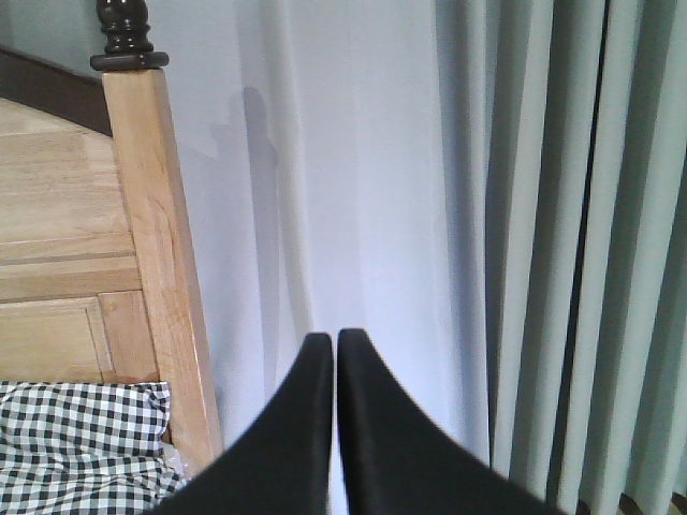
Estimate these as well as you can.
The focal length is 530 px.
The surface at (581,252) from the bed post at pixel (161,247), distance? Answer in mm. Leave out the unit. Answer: 709
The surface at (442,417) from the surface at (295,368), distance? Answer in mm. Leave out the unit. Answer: 868
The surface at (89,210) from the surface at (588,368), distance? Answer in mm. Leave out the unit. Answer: 897
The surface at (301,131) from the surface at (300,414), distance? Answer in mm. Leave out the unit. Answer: 701
